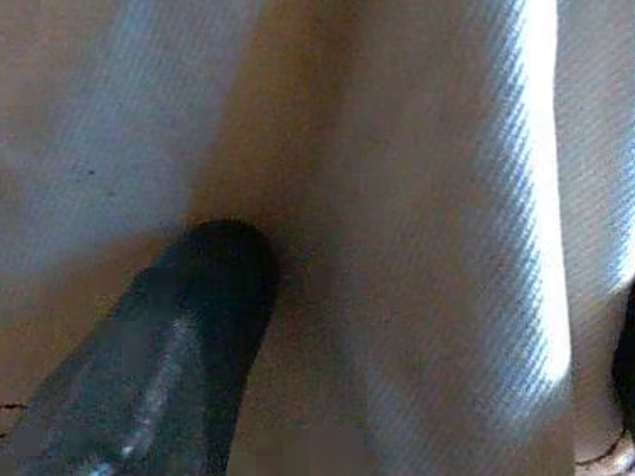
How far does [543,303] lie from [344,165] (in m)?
0.029

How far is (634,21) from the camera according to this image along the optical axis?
0.069 meters

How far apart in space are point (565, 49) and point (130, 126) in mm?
55

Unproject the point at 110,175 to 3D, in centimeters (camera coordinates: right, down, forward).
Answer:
(-2.7, -0.8, 9.3)

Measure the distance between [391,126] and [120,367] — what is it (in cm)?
3.7

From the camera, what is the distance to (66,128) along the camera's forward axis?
0.293ft

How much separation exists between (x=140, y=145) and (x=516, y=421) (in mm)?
57

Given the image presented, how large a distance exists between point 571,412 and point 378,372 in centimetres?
2.2

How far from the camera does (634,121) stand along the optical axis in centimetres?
7.2

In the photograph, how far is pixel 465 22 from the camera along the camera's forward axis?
0.064 m

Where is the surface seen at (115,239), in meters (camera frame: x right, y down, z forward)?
(-0.027, 0.000, 0.096)

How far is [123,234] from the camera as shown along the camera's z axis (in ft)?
0.315

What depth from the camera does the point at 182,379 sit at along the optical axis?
0.220 ft

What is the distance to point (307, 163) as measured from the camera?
0.089 metres

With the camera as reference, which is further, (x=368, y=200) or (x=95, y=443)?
(x=368, y=200)

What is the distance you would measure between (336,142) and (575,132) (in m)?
0.028

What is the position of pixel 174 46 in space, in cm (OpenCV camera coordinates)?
(-1.8, -2.4, 8.5)

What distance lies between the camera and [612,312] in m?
0.078

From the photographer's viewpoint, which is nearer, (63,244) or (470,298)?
(470,298)

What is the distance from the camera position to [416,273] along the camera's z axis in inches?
2.95
